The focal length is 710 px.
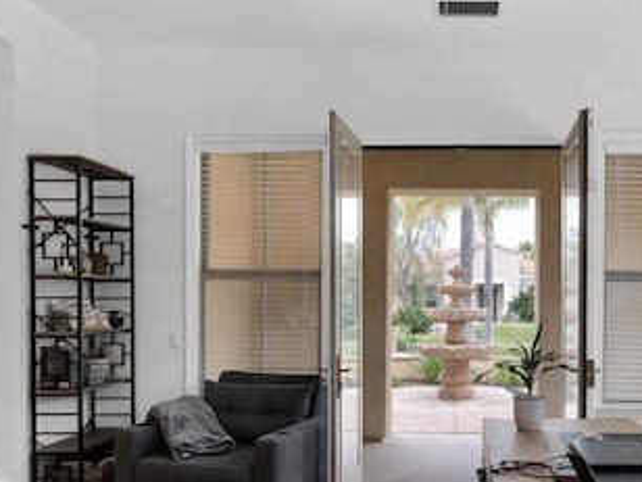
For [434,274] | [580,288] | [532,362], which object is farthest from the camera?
[434,274]

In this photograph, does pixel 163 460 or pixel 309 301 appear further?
pixel 309 301

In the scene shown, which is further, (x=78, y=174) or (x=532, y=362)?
(x=78, y=174)

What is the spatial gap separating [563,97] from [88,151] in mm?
2981

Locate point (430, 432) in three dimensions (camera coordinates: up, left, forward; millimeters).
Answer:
(-1948, -1109, 6967)

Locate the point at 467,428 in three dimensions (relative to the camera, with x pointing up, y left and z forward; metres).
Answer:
(-1.98, -1.54, 7.17)

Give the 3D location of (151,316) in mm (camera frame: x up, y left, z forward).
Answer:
(-489, 1043, 4724)

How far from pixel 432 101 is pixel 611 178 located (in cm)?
123

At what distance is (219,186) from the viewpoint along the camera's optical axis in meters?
4.80

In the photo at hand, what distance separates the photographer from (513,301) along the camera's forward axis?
1446cm

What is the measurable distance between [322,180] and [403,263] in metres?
9.22

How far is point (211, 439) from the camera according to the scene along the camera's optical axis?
3.98m

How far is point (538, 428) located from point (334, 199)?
1873 millimetres

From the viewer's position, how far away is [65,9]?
441 centimetres

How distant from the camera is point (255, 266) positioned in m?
4.71

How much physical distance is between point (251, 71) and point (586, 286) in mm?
2512

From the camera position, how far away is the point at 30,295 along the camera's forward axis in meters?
4.27

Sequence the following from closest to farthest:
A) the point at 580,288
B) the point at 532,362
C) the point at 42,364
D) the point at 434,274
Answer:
the point at 532,362
the point at 580,288
the point at 42,364
the point at 434,274

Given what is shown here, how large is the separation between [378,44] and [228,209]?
4.64 feet

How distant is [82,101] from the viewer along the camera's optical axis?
15.7ft

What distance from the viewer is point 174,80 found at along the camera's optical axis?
4.83 meters

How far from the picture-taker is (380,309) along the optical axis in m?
6.73

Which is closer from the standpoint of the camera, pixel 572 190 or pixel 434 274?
pixel 572 190
